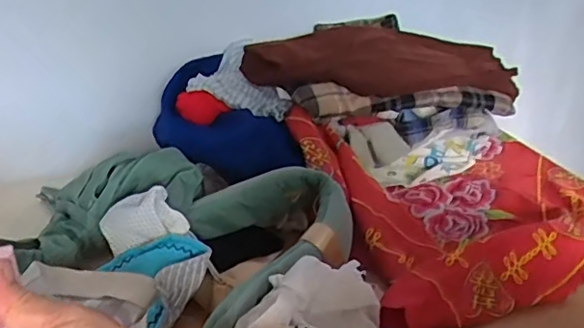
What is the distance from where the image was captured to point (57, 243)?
2.015ft

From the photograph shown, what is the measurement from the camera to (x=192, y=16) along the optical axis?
1.332m

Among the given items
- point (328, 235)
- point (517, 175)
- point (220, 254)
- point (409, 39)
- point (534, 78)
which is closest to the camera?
point (328, 235)

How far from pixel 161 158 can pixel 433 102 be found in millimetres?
369

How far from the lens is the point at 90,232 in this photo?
63.1 cm

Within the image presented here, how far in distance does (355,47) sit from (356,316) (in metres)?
0.445

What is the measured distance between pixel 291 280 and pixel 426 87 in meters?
0.408

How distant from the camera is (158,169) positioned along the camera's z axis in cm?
66.2

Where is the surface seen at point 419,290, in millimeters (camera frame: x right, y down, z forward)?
(117, 116, 512)

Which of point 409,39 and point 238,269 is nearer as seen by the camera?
point 238,269

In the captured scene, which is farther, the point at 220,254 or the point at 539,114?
the point at 539,114

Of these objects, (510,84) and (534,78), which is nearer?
(510,84)

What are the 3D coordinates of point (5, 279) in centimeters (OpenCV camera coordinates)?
(-15.8, 6.4, 30.8)

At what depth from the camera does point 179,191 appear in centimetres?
63.2

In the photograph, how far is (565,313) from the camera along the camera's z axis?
54.1 centimetres

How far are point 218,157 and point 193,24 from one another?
0.718 m

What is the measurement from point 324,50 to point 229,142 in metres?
0.193

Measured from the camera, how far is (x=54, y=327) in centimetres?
29.2

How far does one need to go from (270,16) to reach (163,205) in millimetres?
701

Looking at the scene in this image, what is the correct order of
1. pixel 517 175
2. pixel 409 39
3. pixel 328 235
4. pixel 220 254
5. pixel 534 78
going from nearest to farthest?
1. pixel 328 235
2. pixel 220 254
3. pixel 517 175
4. pixel 409 39
5. pixel 534 78

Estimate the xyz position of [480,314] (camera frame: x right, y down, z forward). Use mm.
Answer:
(180, 144, 534)

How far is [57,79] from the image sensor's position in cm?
83.8

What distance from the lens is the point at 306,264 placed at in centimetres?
49.7
